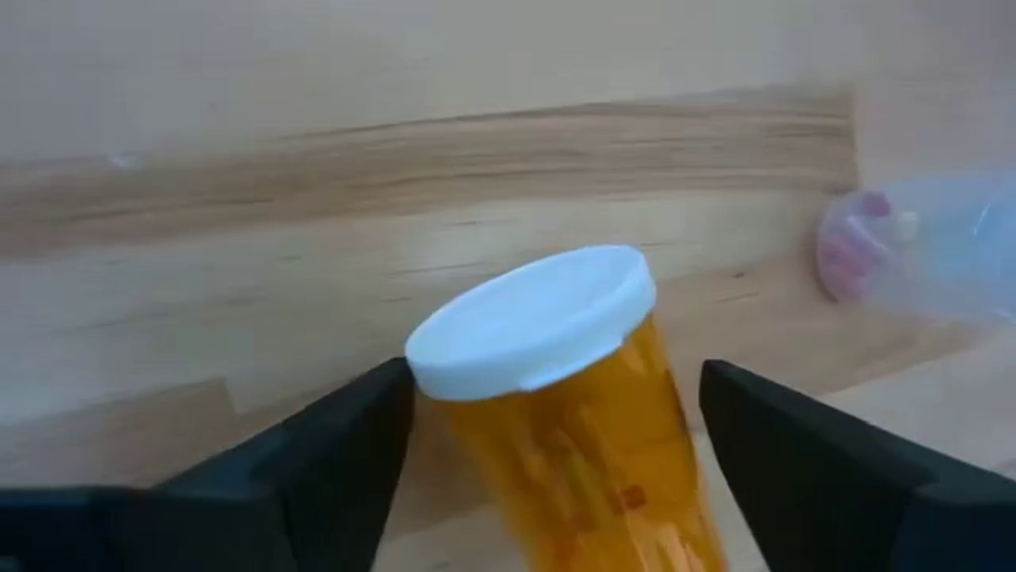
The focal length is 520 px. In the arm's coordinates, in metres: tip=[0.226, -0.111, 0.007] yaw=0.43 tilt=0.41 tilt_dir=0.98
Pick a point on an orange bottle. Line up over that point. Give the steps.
Orange bottle: pixel (564, 390)
Going straight down, the gripper lands at: (560, 380)
Gap right in the picture ~ -0.010 m
Gap up in the picture ~ 0.005 m
Picture right, in the arm's axes = (cos(yaw), sin(yaw)) = (cos(0.43), sin(0.43)) = (0.909, 0.417)
Picture up, in the arm's axes = (-sin(yaw), cos(yaw)) = (-0.417, 0.909)
Move = gap right * picture right + gap up * picture up = -0.010 * (0.909, 0.417) + 0.005 * (-0.417, 0.909) = (-0.011, 0.000) m
Goal = tip + move = (0.226, -0.111) + (-0.011, 0.000) = (0.215, -0.111) m
Distance to move = sqrt((-0.011)**2 + 0.000**2) = 0.011 m
Lined up before the move (within 0.02 m)? 0.011 < 0.02, so yes
